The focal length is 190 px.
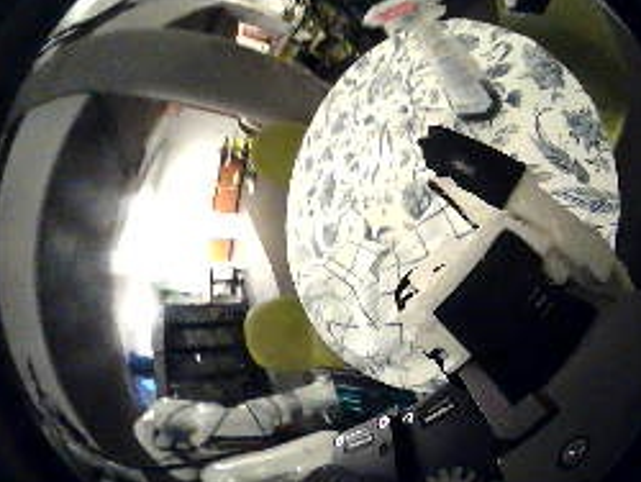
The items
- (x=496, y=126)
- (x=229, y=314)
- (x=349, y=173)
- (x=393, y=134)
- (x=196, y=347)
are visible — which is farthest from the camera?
(x=229, y=314)

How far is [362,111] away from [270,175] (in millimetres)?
1044

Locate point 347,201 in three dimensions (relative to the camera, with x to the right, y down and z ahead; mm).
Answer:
(69, -104, 497)

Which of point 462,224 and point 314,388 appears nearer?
point 462,224

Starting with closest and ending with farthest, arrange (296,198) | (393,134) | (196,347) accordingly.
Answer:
(393,134) → (296,198) → (196,347)

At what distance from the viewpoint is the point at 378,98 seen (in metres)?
0.420

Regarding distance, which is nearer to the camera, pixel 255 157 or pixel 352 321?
pixel 352 321

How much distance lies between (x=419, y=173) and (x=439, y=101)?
0.518 feet

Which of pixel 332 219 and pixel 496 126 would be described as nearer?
pixel 496 126

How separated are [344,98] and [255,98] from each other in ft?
3.778

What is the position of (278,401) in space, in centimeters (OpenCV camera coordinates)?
(-14.4, 49.8, 49.6)

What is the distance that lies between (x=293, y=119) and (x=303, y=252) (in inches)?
54.81

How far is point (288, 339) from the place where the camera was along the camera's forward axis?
1070mm

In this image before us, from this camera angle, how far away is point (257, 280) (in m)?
3.649

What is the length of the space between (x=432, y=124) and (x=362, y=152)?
0.192 metres

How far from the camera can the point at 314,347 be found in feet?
3.641

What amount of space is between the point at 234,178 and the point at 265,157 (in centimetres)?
453.6

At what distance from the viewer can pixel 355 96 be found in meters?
0.500

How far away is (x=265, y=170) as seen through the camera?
4.466 feet

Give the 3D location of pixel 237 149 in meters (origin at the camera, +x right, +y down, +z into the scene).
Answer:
(-2.362, -2.502, 4.921)

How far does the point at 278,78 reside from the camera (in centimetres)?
123.0

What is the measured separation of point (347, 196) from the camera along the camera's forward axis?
0.498m

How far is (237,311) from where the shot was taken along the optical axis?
3.776 meters
